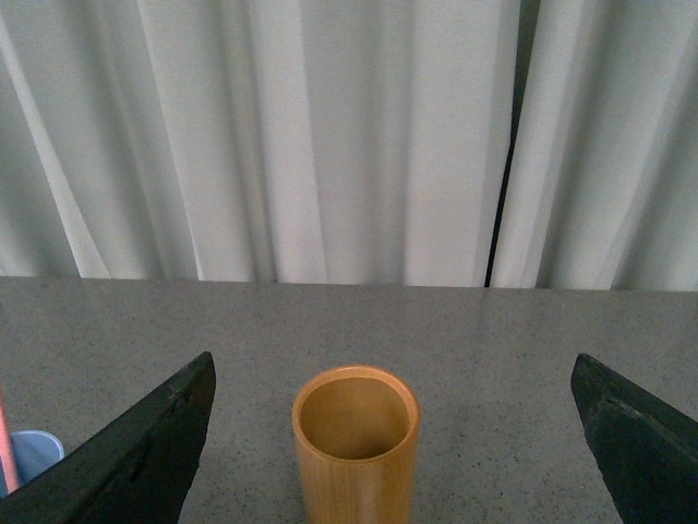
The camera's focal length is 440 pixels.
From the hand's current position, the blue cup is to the left.
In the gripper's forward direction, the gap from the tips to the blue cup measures 117 mm.
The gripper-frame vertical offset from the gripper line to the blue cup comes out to 188 mm down.
